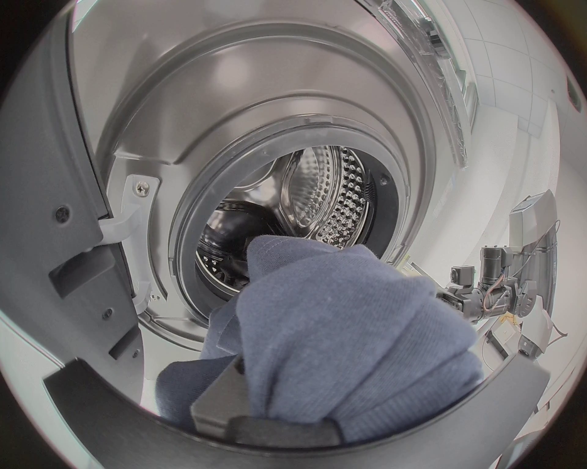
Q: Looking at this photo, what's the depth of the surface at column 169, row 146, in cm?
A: 6.9 centimetres.
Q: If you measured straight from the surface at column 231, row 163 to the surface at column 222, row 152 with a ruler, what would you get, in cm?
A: 0.9 centimetres.
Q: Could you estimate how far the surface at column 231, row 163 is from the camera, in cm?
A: 8.8 centimetres.
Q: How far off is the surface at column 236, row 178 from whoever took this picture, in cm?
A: 9.4 centimetres.
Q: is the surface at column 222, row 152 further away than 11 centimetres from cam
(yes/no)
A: No.
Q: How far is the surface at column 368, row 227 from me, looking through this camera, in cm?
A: 28.2 centimetres.
